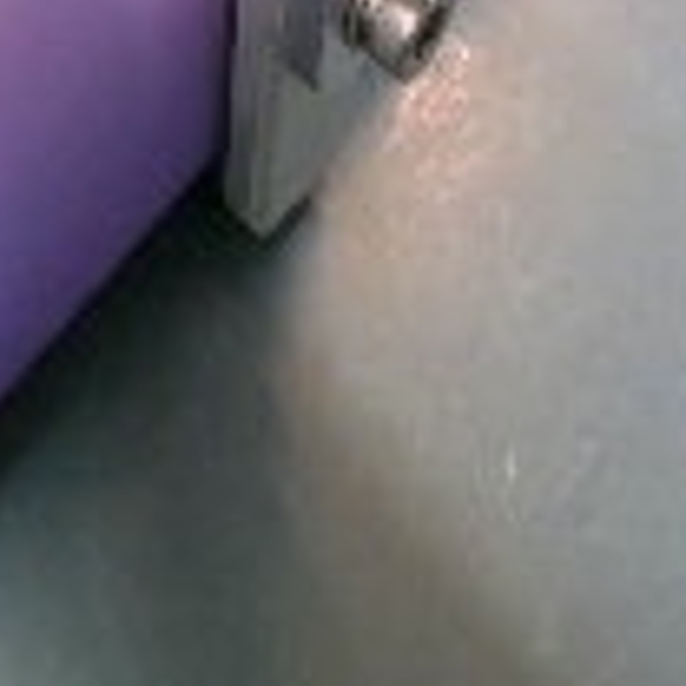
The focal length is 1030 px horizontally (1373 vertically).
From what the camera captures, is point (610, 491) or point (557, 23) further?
point (557, 23)

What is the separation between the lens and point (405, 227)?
0.502ft

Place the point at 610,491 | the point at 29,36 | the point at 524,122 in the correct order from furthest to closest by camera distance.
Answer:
the point at 524,122, the point at 610,491, the point at 29,36

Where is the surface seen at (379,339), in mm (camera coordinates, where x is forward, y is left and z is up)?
(145, -5, 0)

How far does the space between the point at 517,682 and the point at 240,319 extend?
4.8 cm

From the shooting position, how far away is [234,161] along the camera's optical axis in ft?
0.474

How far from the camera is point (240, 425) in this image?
5.36 inches

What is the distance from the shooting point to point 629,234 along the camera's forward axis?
0.524 feet

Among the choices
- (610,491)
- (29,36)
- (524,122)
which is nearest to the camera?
(29,36)

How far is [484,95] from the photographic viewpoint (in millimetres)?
165

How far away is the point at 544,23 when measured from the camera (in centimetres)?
17.3

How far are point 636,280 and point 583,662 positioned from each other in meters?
0.044

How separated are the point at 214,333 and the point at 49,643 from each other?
0.126ft

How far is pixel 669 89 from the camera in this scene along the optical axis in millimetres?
172

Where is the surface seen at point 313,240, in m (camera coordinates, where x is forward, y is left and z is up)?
(0.149, 0.004, 0.011)

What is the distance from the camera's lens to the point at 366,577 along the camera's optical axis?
0.434 feet

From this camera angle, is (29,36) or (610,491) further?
(610,491)

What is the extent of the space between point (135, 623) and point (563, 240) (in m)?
0.075

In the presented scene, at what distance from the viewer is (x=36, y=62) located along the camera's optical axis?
12.1 centimetres

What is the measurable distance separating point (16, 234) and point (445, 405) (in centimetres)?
5.9

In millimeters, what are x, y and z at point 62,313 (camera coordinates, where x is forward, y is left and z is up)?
(131, 36, 3)

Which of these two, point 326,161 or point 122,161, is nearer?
point 122,161

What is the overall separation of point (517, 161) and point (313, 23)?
4.7 cm
